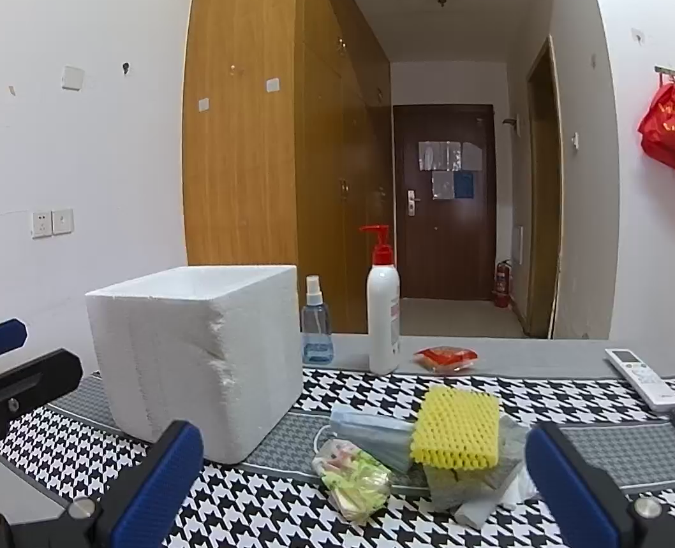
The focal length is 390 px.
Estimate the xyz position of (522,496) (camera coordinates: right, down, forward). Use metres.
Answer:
(0.145, 0.173, 0.247)

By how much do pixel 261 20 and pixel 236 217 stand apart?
3.088 feet

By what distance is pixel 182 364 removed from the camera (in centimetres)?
31.3

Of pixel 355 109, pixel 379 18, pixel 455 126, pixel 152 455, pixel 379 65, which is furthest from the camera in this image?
pixel 455 126

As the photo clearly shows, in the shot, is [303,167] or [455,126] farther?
[455,126]

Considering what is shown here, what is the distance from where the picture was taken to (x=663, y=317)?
1107mm

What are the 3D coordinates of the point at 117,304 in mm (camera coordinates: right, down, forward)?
(-209, 24, 327)

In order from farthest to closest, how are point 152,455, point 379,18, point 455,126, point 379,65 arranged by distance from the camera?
1. point 455,126
2. point 379,65
3. point 379,18
4. point 152,455

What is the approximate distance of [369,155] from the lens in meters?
2.911

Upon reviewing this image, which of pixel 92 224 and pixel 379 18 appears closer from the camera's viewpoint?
pixel 92 224

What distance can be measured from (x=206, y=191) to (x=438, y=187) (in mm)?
2703

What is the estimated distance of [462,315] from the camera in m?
3.358

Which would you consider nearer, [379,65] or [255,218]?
[255,218]

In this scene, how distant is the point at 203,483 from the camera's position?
0.296 metres

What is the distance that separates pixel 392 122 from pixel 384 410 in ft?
12.716

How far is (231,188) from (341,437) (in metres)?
1.511

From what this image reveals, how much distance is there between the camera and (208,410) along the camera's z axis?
31.4 centimetres

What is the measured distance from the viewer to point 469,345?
605mm

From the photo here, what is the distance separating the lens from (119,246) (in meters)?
1.372

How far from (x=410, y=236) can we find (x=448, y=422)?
3791mm

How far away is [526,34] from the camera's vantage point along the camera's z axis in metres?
2.355

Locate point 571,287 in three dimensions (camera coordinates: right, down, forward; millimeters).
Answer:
(1181, 43, 1725)

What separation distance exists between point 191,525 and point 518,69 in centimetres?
367.8
